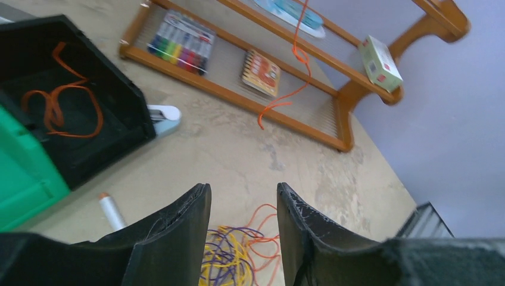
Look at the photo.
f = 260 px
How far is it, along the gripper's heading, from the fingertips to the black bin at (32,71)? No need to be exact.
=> Estimated 21cm.
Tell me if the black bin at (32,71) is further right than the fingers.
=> No
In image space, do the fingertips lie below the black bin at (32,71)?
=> Yes.
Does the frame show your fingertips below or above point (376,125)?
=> The fingertips appear below point (376,125) in the frame.
